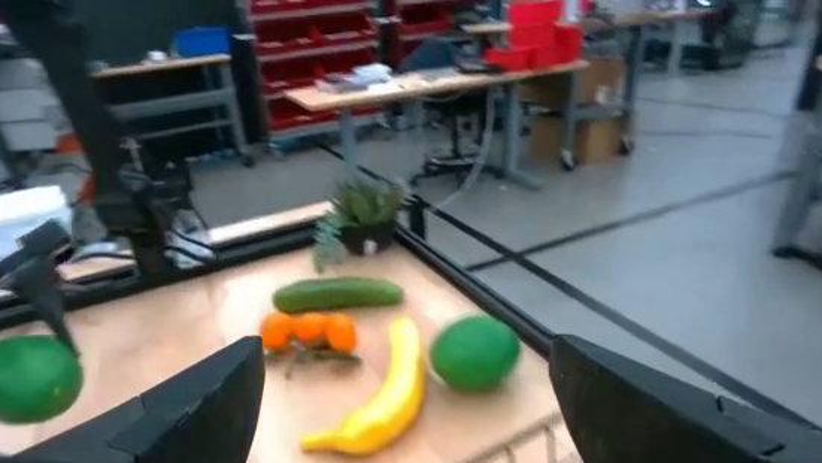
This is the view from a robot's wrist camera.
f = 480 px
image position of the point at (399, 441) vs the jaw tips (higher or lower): lower
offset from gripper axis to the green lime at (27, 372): left 24.4 cm; down 12.8 cm
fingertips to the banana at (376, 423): 31.3 cm
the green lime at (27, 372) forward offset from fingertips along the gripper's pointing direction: 19.1 cm
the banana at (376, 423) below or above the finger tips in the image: below
